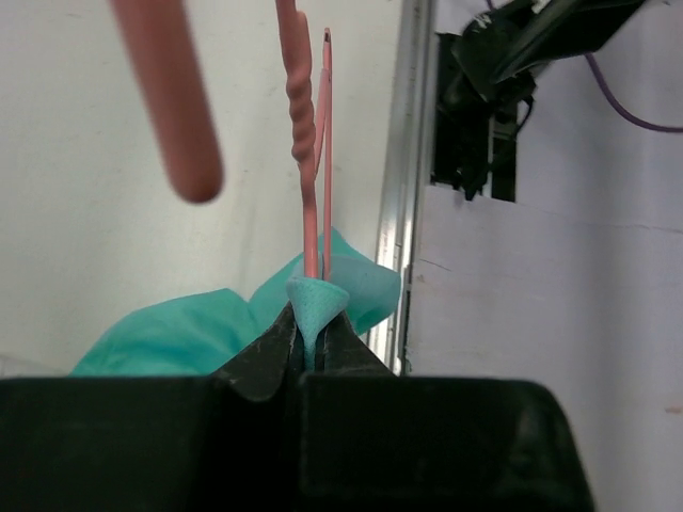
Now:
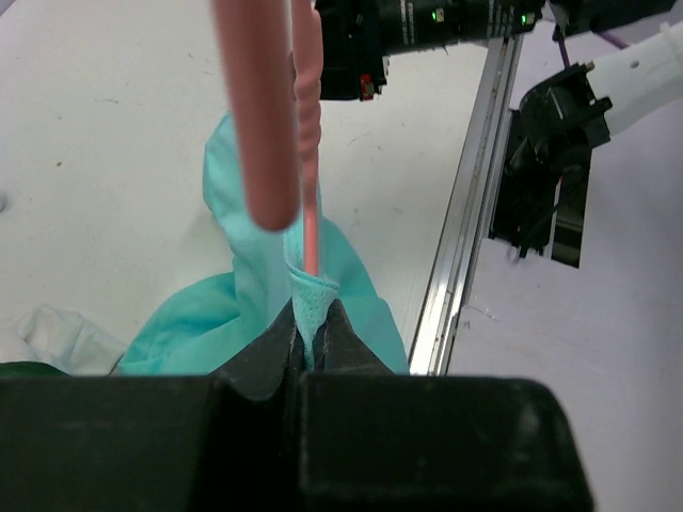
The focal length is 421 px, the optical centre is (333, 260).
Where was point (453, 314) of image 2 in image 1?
[404, 267]
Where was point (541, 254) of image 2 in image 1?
[481, 193]
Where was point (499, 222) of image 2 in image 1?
[439, 165]
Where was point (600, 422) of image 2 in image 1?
[543, 346]
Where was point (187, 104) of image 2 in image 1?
[56, 58]
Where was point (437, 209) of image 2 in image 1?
[375, 158]
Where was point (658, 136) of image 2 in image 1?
hidden
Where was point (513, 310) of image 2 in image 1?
[461, 256]
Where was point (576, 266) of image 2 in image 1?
[514, 200]
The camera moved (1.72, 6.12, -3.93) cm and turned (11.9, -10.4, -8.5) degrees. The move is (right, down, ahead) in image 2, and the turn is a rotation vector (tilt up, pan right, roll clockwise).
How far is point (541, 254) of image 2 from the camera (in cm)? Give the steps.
Match in image 1: (481, 193)
Lens distortion: small
Corrected for the turn = (481, 193) rotated by (-11.9, 10.4, 8.5) degrees = (575, 309)
Disparity in y = 309 - 254 = 55 px
Pixels from centre = 309 - 260 = 49 px
Depth = (focal length × move down - pixels from centre × move ahead) / disparity = (421 × 6.12 - 49 × (-3.93)) / 55 = (2576.52 - (-192.57)) / 55 = 2769.09 / 55 = 50.3 cm
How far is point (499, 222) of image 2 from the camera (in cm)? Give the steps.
Match in image 1: (439, 165)
Lens distortion: small
Corrected for the turn = (439, 165) rotated by (-11.9, 10.4, 8.5) degrees = (529, 274)
Disparity in y = 274 - 222 = 52 px
Pixels from centre = 274 - 260 = 14 px
Depth = (focal length × move down - pixels from centre × move ahead) / disparity = (421 × 6.12 - 14 × (-3.93)) / 52 = (2576.52 - (-55.02)) / 52 = 2631.54 / 52 = 50.6 cm
